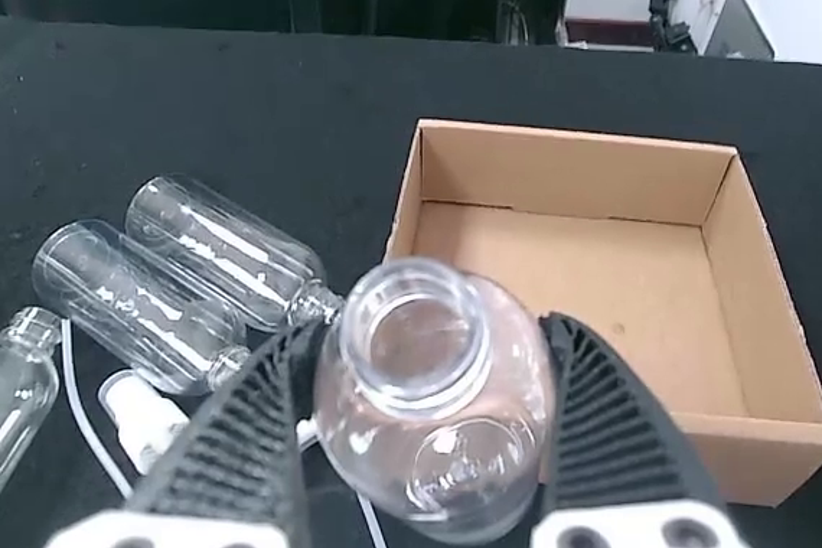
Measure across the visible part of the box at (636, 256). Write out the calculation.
Real size ≈ 18.3 cm
Opposite edges: (445, 121), (821, 388)
Size in pixels = √((821 - 445)² + (388 - 121)²) = 461 px
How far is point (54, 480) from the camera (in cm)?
24.1
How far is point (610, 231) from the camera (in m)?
0.319
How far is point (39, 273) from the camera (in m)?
0.278
